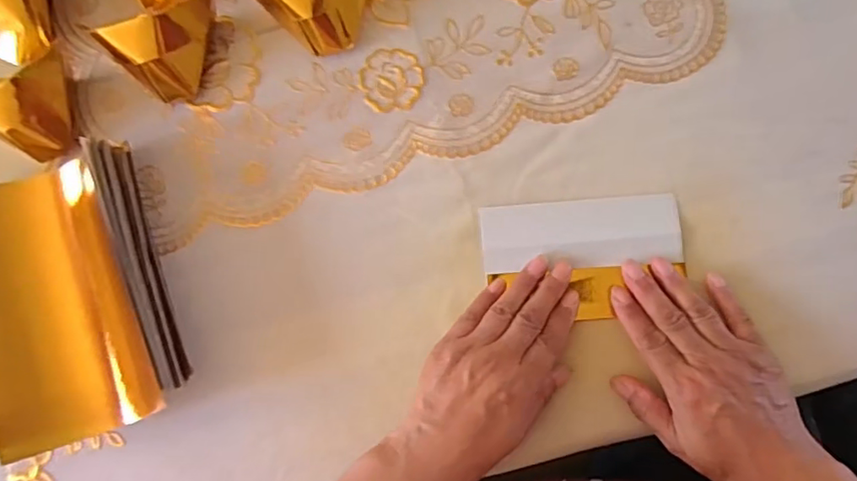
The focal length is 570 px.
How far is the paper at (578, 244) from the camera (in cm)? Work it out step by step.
Endpoints: (484, 268), (683, 252)
Physical size ≈ 13.9 cm
Size in pixels = sqrt((683 - 484)^2 + (268 - 252)^2) = 200 px
Depth = focal length * physical size / size in pixels = 570 * 13.9 / 200 = 39.6 cm
